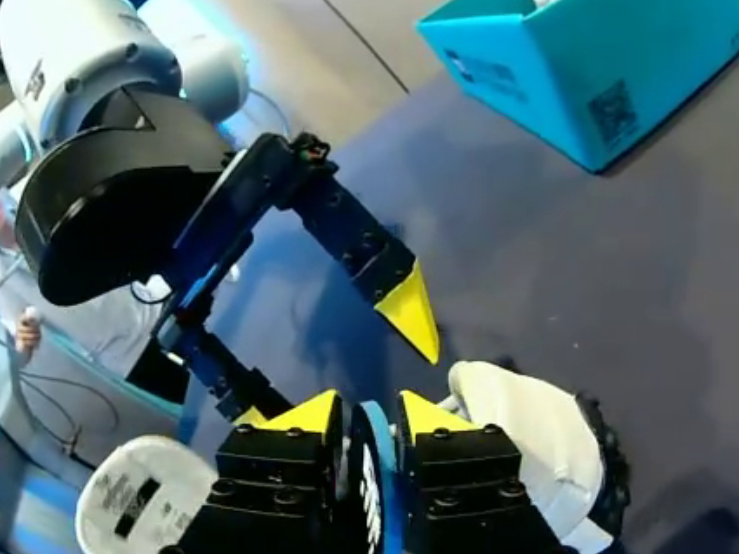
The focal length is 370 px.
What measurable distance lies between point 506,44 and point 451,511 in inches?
11.66

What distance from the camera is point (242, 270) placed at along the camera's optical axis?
2.412 feet

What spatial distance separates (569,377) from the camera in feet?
0.60

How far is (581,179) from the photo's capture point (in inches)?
10.26

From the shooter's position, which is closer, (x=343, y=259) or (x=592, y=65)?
(x=343, y=259)

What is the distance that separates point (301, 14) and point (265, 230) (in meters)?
1.28

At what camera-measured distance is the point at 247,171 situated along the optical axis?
127mm

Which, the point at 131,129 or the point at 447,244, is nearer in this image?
the point at 131,129

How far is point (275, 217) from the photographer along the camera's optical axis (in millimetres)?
804

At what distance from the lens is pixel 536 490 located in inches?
3.59

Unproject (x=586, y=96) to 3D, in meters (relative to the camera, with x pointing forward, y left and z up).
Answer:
(0.209, -0.159, 0.130)

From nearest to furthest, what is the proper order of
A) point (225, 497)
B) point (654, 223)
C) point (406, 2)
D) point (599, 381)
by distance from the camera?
point (225, 497) < point (599, 381) < point (654, 223) < point (406, 2)

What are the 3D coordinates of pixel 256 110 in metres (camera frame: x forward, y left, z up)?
(1.755, 0.609, 0.889)

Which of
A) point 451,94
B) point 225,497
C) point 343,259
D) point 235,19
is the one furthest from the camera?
point 235,19

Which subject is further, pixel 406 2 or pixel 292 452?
pixel 406 2

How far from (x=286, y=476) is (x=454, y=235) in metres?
0.29

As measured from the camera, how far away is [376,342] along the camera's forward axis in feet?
1.06

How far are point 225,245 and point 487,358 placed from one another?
7.02 inches

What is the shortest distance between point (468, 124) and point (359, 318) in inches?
11.94

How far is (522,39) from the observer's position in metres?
0.20

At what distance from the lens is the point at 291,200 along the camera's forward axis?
5.49 inches

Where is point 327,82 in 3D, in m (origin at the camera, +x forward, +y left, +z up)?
(1.650, 0.211, 0.976)

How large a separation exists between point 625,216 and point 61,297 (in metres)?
0.32
